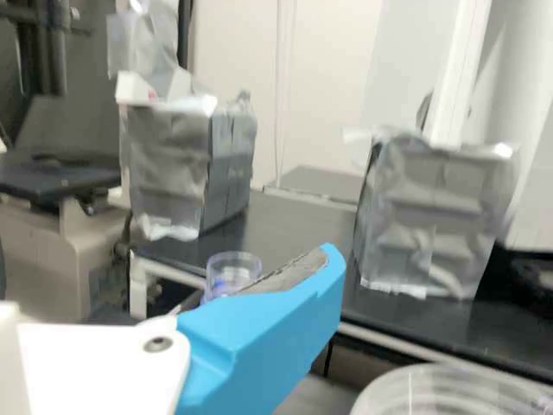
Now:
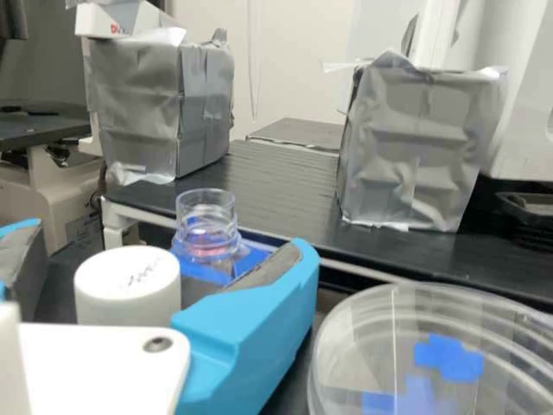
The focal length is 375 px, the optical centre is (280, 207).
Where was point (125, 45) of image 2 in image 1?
[161, 112]
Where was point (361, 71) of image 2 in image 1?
[380, 145]
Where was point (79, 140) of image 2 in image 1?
[109, 191]
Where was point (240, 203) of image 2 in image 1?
[261, 261]
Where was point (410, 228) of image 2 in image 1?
[428, 295]
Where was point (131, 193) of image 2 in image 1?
[159, 249]
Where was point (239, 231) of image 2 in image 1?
hidden
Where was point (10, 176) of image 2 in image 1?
[40, 223]
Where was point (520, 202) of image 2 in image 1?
[536, 271]
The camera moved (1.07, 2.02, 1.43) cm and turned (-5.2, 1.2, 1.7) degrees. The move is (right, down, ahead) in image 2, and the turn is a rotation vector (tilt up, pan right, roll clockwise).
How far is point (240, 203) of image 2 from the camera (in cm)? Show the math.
In image 1: (261, 261)
Lens distortion: small
Without the rotation = (261, 261) rotated by (5.2, -1.2, -1.7) degrees = (254, 227)
Parallax in y = 227 − 203 = 24 px
Pixels from centre = 227 − 207 = 20 px
Depth = (focal length × move down − pixels from centre × move ahead) ÷ parallax = (375 × 2.02 − 20 × 1.43) ÷ 24 = (757.5 − 28.6) ÷ 24 = 728.9 ÷ 24 = 30.4 cm
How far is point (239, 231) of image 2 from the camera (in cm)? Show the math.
In image 1: hidden, so can't triangulate
Depth ≈ 26.4 cm
